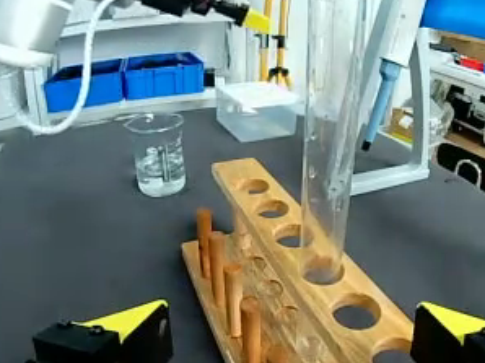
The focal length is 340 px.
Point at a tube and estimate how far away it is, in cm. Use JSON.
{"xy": [337, 13], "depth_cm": 10.4}
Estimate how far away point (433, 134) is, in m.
2.330
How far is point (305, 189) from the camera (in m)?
0.140
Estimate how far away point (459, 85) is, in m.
1.704
